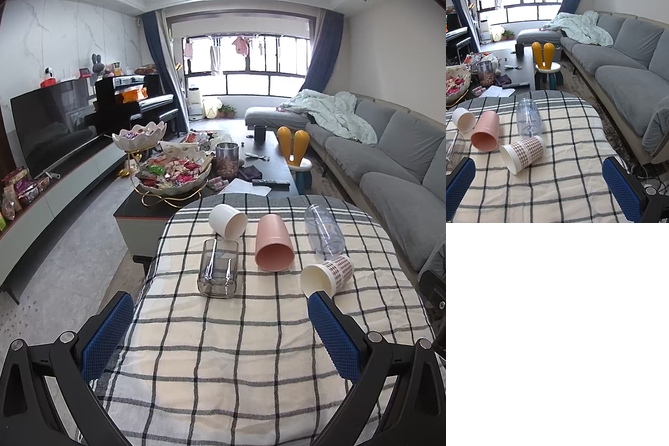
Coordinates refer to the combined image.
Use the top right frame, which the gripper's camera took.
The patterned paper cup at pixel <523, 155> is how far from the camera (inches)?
The patterned paper cup at pixel <523, 155> sits about 12.7 inches away.
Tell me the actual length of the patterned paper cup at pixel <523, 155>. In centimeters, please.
My estimate is 10.2 centimeters.
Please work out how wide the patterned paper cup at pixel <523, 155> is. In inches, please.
I'd estimate 2.4 inches.
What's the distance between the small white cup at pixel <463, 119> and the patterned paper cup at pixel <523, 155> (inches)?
9.4 inches or so.
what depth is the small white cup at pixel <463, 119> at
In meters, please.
Somewhere near 0.436 meters.
